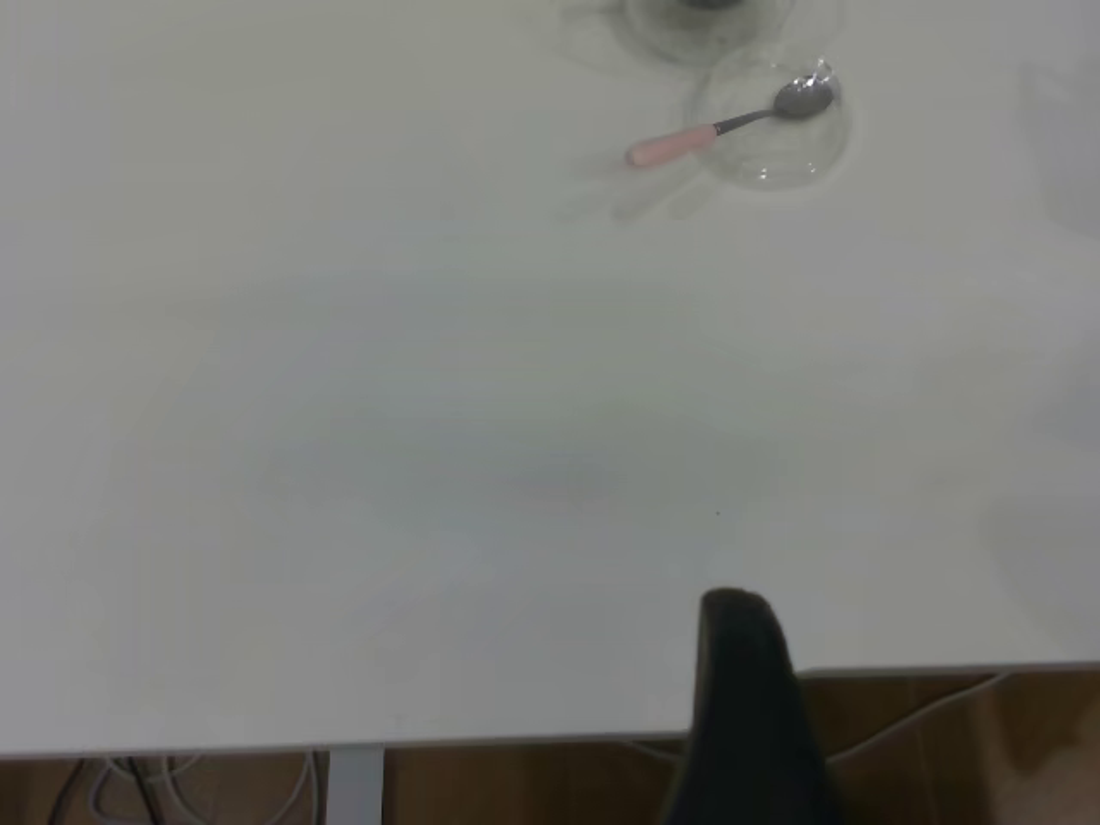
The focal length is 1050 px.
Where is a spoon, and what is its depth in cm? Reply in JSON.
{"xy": [803, 98], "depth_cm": 59.0}
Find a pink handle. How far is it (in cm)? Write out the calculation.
Pixel: (659, 150)
Opposite edges: (628, 159), (716, 134)
Span in pixels = √((716 − 628)² + (159 − 134)²) = 91 px
True span ≈ 5.1 cm
Distance from the camera = focal length × true span ÷ span in pixels = 1050 × 5.1 ÷ 91 = 58.8 cm
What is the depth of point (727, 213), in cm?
56.1
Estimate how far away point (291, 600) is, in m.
0.47
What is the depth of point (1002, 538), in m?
0.49
